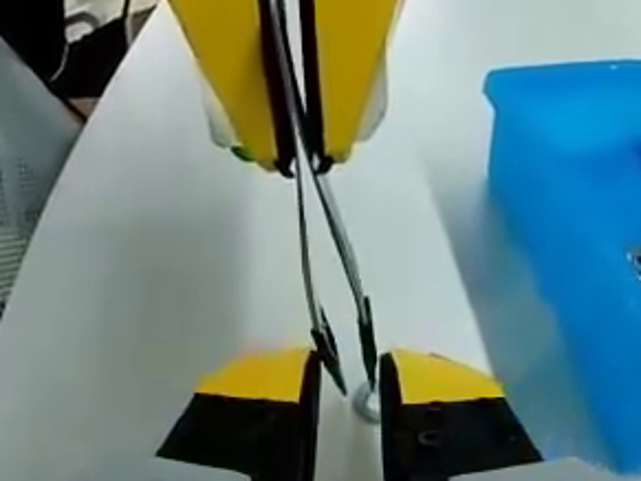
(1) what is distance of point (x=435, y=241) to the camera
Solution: 19.1 centimeters or so.
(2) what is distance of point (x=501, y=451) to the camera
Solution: 7.0 centimeters or so.
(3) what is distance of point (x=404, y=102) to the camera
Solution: 26.3 centimeters or so.
